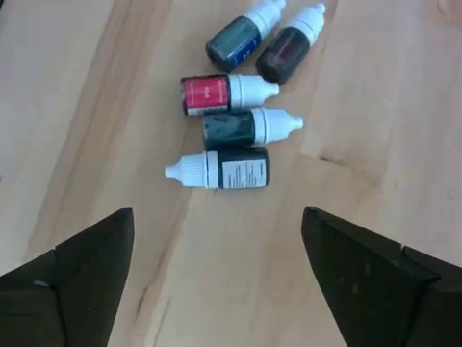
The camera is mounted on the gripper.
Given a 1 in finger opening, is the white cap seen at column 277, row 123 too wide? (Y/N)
N
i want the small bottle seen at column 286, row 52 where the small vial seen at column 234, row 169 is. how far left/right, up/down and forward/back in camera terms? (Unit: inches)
1.1 in to the left, then 2.3 in down, then 0.5 in back
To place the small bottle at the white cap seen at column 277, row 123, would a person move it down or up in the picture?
down
